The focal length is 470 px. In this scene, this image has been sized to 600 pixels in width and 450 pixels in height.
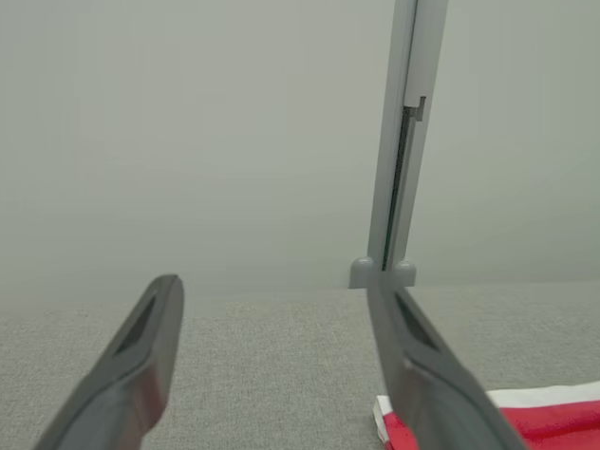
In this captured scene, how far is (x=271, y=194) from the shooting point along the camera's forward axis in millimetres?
733

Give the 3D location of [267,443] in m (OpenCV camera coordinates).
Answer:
(-0.020, 0.133, 0.274)

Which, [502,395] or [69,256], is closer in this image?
[502,395]

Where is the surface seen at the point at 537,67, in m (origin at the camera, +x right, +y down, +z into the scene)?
(0.337, -0.223, 0.680)

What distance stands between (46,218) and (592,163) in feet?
2.82

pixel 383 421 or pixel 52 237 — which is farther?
pixel 52 237

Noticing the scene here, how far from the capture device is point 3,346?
0.37 metres

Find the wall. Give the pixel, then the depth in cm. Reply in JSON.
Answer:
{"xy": [58, 83], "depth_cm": 63.2}

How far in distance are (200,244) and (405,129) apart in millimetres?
367

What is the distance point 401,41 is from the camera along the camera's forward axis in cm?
66.3

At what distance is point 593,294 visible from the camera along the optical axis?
1.535ft

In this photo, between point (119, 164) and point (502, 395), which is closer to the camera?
point (502, 395)

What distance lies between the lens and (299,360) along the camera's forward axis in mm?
349

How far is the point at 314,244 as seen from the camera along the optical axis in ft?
2.55

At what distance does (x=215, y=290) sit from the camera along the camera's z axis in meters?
0.78

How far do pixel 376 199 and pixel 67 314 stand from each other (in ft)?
1.62

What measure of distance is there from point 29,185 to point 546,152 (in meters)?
0.79

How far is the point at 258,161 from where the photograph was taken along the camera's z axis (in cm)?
71.0
